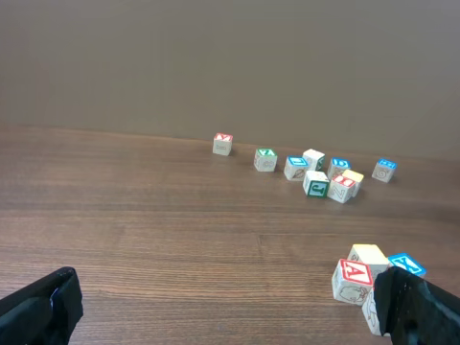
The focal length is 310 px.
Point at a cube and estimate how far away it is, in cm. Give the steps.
Pixel: (351, 281)
Edges: (347, 302), (357, 261)
Size in the image = √((357 - 347)² + (302 - 261)²) = 42 px
Real size ≈ 4.1 cm
Depth = focal length × real size / size in the image = 310 × 4.1 / 42 = 30.3 cm
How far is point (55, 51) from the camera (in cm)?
53.4
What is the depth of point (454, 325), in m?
0.065
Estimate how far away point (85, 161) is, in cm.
49.2
